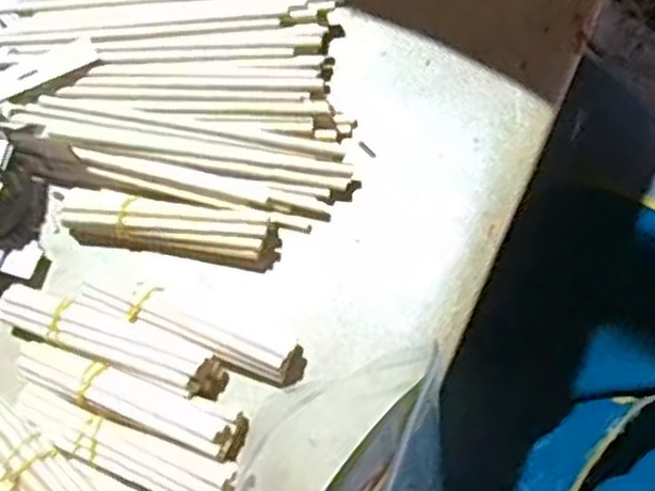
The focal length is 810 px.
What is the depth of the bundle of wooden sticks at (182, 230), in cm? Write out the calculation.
Endpoints: (58, 211), (280, 247)
True size ≈ 10.8 cm
Size in pixels = sqrt((280 - 58)^2 + (247 - 211)^2) = 225 px
Depth = focal length * true size / size in pixels = 810 * 10.8 / 225 = 38.9 cm
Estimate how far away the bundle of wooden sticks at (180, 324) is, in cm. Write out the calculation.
Endpoints: (83, 282), (303, 371)
True size ≈ 10.8 cm
Size in pixels = sqrt((303 - 83)^2 + (371 - 282)^2) = 237 px
Depth = focal length * true size / size in pixels = 810 * 10.8 / 237 = 36.9 cm
